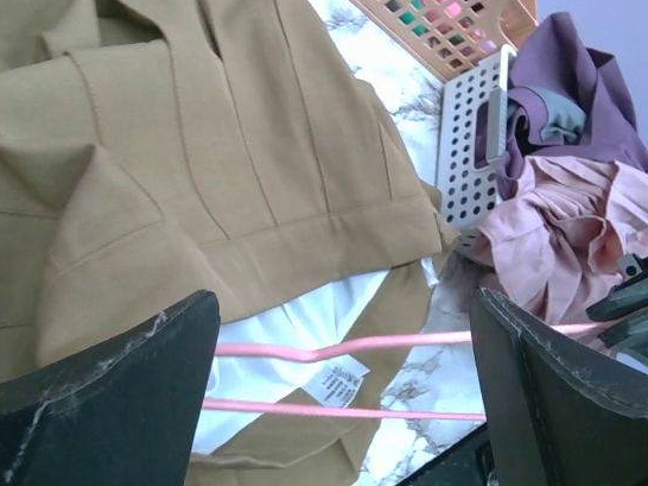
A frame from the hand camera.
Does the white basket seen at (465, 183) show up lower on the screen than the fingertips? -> No
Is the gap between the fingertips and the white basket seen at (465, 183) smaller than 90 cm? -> Yes
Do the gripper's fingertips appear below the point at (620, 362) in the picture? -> No
